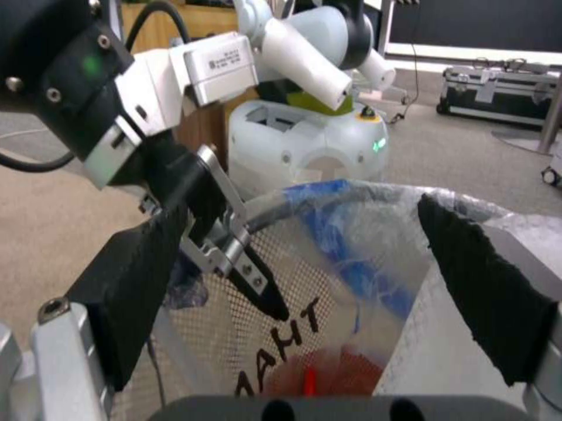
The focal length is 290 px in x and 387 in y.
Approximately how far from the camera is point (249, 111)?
3.081 ft

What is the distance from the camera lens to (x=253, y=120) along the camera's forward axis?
0.931 metres

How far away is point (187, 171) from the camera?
14.8cm

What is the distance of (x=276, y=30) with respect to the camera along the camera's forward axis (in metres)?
0.715

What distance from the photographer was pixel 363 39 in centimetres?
83.0

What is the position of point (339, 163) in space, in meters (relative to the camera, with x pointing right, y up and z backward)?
(0.162, 0.100, -0.802)

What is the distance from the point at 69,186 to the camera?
1.010m

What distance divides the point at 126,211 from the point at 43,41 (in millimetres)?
873

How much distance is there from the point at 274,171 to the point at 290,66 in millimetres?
235

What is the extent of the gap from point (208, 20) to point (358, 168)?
834 mm

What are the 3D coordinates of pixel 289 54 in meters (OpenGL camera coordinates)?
(0.018, 0.294, -0.711)

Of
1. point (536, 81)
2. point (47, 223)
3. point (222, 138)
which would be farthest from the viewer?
point (536, 81)

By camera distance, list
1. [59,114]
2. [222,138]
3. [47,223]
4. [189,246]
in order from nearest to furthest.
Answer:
[59,114], [189,246], [47,223], [222,138]

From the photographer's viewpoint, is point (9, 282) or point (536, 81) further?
point (536, 81)

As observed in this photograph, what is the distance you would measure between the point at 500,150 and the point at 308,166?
1313 millimetres

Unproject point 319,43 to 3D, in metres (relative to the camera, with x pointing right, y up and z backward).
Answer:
(0.099, 0.329, -0.745)

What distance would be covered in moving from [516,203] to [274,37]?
1003mm

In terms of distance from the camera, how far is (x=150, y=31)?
3.658ft

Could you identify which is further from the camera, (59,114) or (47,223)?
(47,223)

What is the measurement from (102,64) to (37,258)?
81.1cm

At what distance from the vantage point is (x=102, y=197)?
37.71 inches

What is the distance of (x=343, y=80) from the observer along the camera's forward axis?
28.06 inches
